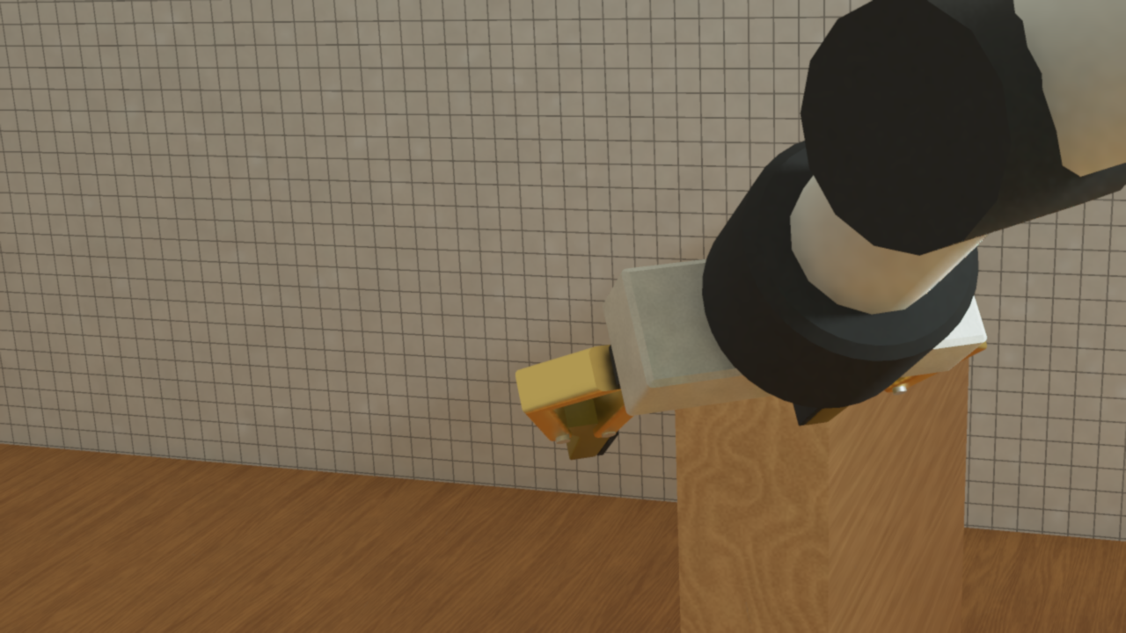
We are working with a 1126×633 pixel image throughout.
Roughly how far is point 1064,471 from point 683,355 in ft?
6.645

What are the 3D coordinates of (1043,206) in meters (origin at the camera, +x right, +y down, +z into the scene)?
(0.100, -0.023, 0.333)

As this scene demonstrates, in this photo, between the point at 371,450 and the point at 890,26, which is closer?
the point at 890,26

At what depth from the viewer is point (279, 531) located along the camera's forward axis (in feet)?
8.189

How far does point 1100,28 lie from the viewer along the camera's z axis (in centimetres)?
30.6

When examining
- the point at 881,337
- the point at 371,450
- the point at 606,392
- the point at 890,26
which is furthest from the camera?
the point at 371,450

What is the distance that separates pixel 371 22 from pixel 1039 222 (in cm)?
103.6

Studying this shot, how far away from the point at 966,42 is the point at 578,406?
224 millimetres

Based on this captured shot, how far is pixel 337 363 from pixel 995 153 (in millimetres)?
2390

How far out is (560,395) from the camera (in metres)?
0.468

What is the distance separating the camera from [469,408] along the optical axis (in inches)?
102.42

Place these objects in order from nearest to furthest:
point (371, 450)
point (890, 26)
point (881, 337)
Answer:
point (890, 26)
point (881, 337)
point (371, 450)

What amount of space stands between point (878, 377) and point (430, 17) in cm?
208.4

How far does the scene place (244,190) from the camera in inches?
102.88

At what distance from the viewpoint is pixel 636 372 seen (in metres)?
0.441

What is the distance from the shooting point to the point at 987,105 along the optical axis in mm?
310

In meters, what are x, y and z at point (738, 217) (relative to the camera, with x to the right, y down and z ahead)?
(0.045, -0.026, 0.414)

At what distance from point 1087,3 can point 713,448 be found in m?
0.954

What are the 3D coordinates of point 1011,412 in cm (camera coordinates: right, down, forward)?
(65.1, 14.0, 232.5)

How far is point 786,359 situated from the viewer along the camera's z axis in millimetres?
413

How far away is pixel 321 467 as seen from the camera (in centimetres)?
272.4

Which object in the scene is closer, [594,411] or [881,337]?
[881,337]
